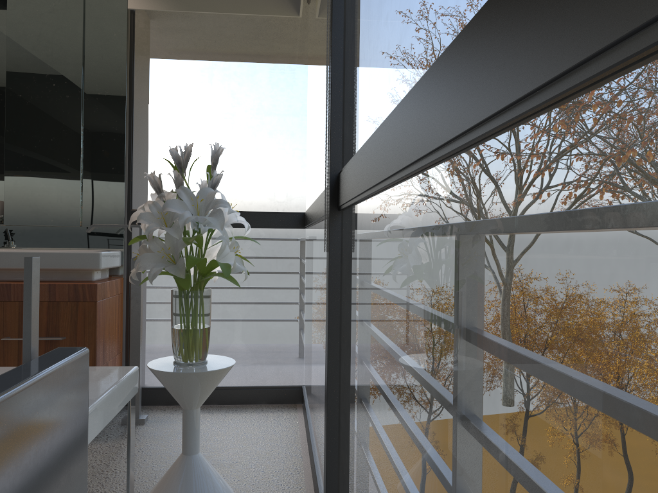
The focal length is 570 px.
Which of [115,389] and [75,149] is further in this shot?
[75,149]

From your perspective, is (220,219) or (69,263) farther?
(69,263)

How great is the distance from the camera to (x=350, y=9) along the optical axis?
2781 mm

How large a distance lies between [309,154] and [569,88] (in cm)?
345

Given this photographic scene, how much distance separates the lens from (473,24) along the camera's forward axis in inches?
16.4

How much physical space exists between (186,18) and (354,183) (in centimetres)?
813

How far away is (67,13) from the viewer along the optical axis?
10.1 ft

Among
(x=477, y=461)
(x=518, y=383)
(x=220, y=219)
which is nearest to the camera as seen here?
(x=518, y=383)

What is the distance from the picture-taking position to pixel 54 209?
3058 mm

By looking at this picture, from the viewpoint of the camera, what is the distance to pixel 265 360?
8.62 metres

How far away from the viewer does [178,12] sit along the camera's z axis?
327 inches

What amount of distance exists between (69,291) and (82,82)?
46.6 inches

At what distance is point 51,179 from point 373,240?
2.18 meters

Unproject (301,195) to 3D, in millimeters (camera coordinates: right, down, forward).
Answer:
(-286, -464, 5823)

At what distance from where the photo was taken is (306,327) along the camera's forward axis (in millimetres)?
4415

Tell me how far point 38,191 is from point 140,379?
1.15 m

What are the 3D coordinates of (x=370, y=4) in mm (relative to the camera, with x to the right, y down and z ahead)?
(127, -726, 1747)

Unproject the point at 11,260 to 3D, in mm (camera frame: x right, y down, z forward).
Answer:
(-1486, 94, 2670)

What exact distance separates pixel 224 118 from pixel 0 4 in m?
2.37

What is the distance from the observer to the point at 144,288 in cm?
740

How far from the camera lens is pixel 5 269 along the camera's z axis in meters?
2.71

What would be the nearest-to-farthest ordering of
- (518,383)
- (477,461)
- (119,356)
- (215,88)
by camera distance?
(518,383) → (477,461) → (119,356) → (215,88)

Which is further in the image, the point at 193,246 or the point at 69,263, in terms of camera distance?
the point at 69,263
